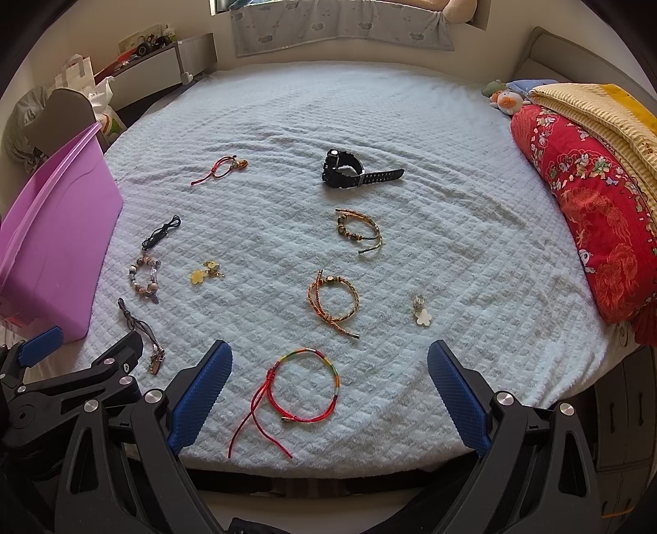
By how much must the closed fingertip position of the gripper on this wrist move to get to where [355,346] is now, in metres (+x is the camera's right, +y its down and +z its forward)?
(0.025, 0.030, 0.120)

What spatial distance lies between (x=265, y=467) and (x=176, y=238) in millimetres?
318

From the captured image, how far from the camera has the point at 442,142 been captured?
476 millimetres

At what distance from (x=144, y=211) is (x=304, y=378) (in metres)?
0.399

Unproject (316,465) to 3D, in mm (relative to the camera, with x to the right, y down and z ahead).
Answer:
(-12, 176, 193)

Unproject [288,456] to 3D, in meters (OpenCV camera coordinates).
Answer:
(-0.039, 0.166, 0.193)

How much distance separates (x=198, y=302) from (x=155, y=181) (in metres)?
0.334

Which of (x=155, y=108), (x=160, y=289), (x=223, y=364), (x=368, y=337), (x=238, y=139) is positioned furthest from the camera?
(x=155, y=108)

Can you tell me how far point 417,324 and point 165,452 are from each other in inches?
10.20

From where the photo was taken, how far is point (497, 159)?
18.38 inches

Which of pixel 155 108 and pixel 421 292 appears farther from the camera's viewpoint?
pixel 155 108

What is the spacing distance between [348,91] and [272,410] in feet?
2.722

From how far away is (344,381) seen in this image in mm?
231

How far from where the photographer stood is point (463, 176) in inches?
15.58

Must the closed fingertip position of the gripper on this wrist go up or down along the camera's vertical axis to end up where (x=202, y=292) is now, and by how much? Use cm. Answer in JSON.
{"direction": "up", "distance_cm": 2.2}

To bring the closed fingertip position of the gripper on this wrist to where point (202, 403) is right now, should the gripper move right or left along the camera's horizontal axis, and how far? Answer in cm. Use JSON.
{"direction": "left", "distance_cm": 5.1}

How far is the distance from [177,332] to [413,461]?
0.291 m

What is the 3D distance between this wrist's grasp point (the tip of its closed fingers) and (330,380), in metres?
0.119

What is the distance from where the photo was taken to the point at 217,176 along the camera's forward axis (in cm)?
38.3

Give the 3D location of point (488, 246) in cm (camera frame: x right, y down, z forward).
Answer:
(23.6, -5.0, 32.0)

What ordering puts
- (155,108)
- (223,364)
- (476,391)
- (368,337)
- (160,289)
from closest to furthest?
(476,391) → (223,364) → (368,337) → (160,289) → (155,108)

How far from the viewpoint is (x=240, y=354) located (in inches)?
9.48

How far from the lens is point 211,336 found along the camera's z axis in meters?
0.249

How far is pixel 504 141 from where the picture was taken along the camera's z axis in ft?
1.773

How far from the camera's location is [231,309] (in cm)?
26.6

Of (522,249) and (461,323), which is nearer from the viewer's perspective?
(461,323)

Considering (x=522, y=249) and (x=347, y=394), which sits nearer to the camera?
(x=347, y=394)
